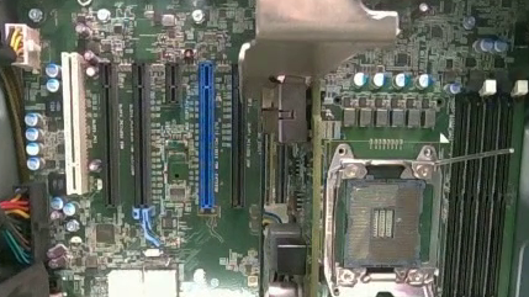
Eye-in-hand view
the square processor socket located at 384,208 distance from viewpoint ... 31.9 cm
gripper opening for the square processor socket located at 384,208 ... 5.0 cm
